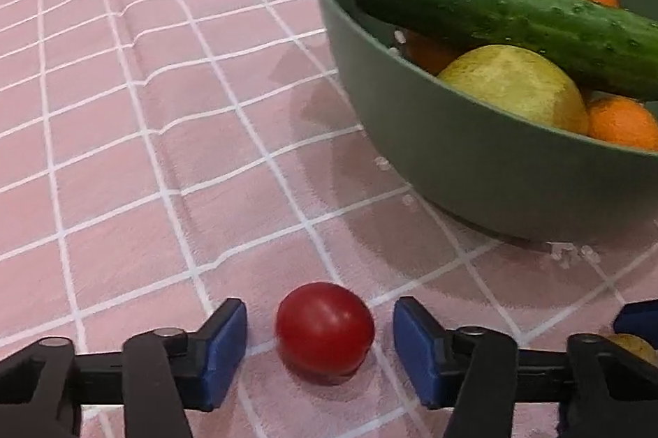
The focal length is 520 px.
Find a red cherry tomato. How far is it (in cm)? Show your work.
Location: (325, 329)
Edges: (276, 316), (371, 343)
Span in the image = √((371 - 276)² + (343 - 316)²) = 99 px
Physical span ≈ 3.0 cm
Distance = focal length · physical span / span in the image = 520 · 3.0 / 99 = 15.8 cm
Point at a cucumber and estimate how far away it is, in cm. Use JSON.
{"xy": [621, 52], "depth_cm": 17.8}
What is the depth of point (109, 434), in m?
0.14
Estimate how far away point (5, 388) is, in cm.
7.7
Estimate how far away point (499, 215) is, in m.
0.16
